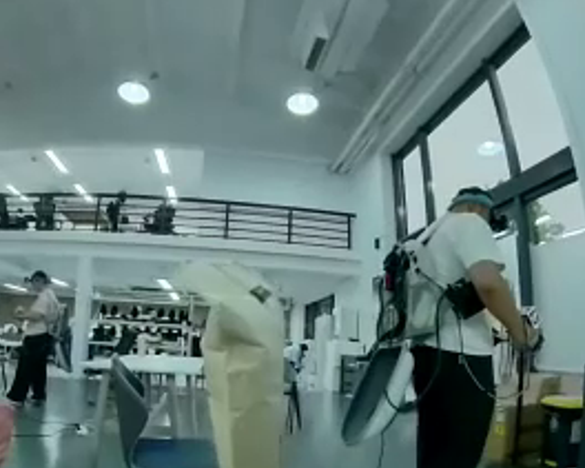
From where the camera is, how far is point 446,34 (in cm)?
388.4

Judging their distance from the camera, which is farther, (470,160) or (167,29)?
(167,29)

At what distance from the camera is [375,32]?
477.5cm

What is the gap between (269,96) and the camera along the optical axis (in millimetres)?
6219

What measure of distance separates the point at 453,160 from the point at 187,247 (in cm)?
442.6

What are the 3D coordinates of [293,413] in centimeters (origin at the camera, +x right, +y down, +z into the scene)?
(5.0, 182.1, 308.8)

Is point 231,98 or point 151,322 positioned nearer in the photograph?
point 151,322

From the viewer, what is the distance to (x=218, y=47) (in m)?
5.27

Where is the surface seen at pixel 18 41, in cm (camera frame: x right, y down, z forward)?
(-428.6, -348.7, 427.5)

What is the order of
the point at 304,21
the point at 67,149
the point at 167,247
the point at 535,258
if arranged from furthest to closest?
the point at 67,149, the point at 167,247, the point at 304,21, the point at 535,258

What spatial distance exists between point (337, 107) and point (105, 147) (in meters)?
4.72

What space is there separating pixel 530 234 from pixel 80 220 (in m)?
6.99

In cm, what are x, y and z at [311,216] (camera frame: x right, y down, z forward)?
(37.7, -35.9, 679.0)

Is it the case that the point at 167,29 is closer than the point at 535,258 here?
No

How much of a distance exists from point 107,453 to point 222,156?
5.94 m

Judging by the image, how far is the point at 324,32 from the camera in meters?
4.18

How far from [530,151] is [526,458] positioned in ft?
9.67

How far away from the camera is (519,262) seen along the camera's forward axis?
3204 mm

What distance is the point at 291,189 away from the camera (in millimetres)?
6885

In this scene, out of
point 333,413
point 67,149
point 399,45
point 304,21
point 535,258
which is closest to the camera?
point 535,258

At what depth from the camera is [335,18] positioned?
4288mm

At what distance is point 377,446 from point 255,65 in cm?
578.8

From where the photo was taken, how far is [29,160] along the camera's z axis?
20.891ft
